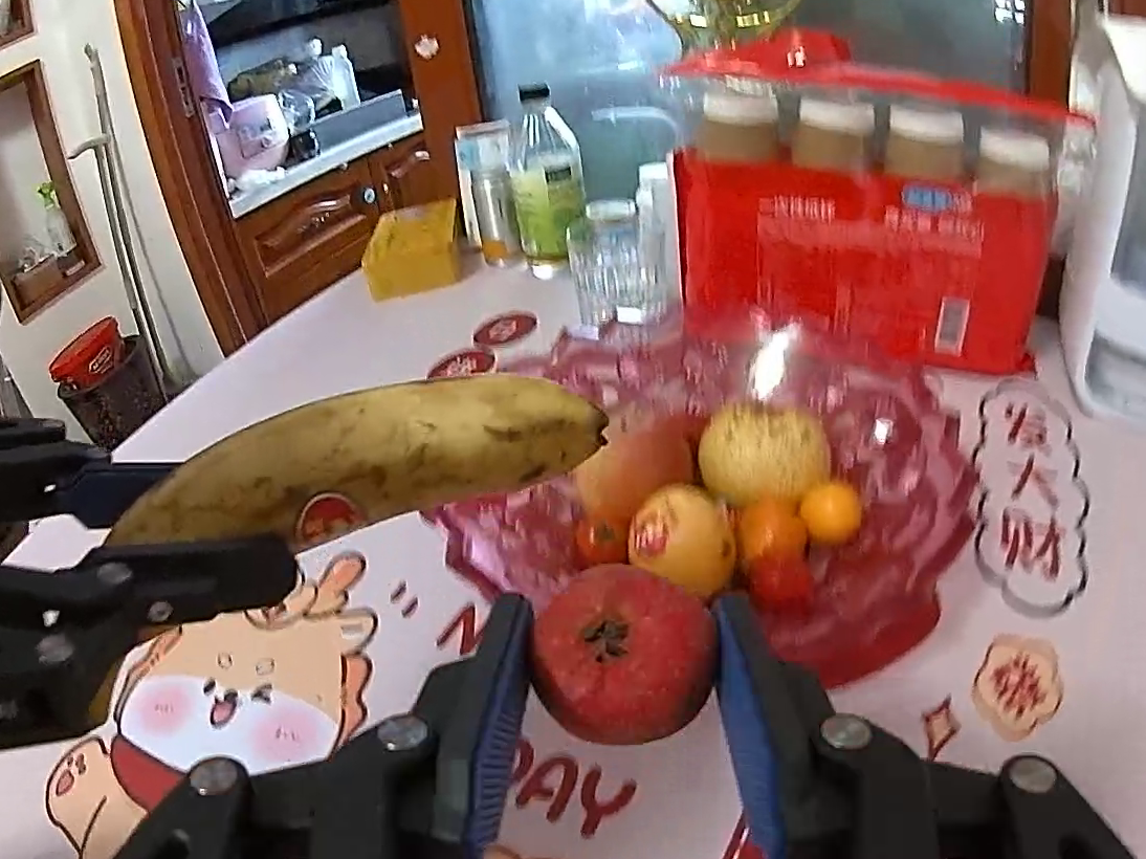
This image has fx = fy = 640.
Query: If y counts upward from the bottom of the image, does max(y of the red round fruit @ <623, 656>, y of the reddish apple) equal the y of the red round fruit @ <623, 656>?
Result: no
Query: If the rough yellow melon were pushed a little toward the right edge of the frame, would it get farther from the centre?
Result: yes
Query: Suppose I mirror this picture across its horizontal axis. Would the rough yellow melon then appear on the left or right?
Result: right
